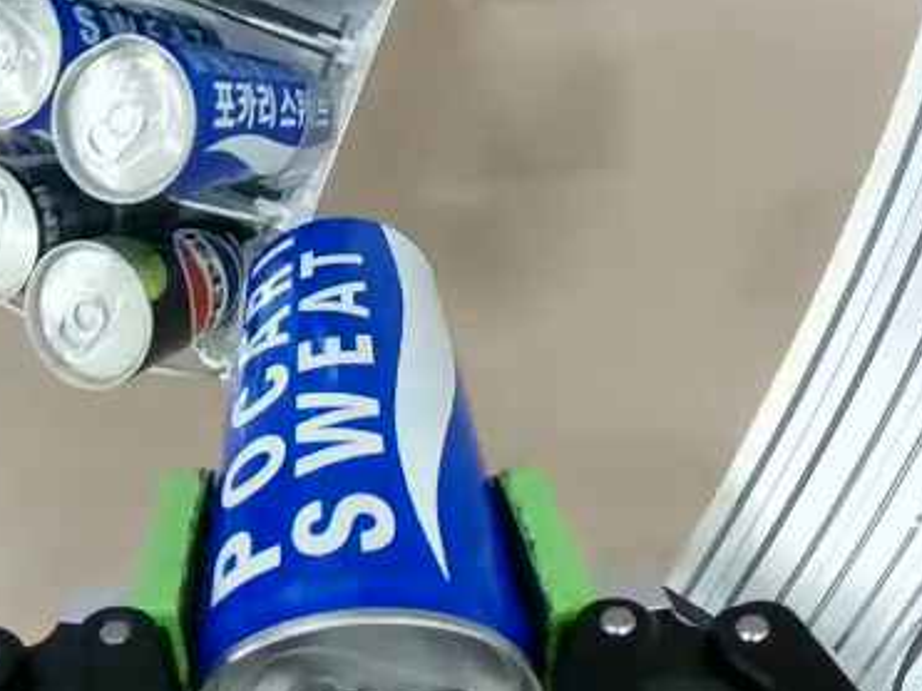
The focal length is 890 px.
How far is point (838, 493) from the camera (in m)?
0.477
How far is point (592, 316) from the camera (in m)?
0.378
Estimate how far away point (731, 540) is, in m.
0.491
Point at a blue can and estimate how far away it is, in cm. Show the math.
Position in the image: (155, 115)
Edges: (193, 45), (193, 192)
Size in pixels = 192 - 45 = 147 px
Actual size ≈ 4.7 cm
Depth = focal length · actual size / size in pixels = 890 · 4.7 / 147 = 28.5 cm
